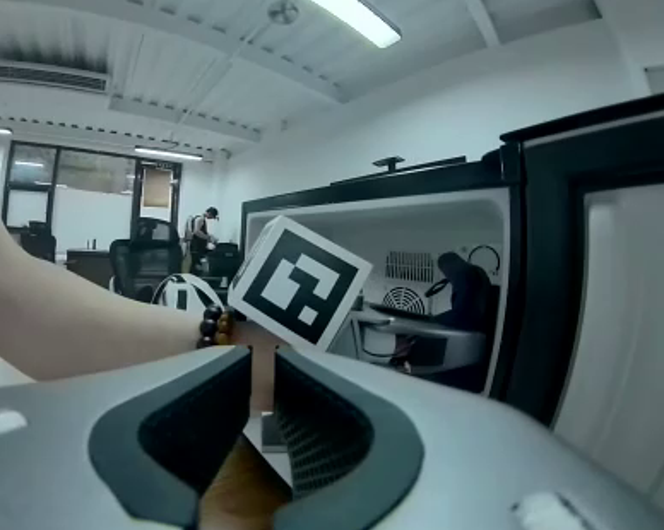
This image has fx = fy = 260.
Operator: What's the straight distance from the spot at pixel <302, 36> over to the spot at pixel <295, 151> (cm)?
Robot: It comes to 163.4 cm.
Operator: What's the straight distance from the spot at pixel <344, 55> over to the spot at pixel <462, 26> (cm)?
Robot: It comes to 110.9 cm.
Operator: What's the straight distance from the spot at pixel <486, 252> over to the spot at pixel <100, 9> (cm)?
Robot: It comes to 254.4 cm.
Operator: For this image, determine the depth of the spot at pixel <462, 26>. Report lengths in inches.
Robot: Close to 61.5 in.
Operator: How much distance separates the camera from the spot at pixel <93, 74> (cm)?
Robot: The depth is 141.3 cm.
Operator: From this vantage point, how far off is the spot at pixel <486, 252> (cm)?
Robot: 36.7 cm from the camera.
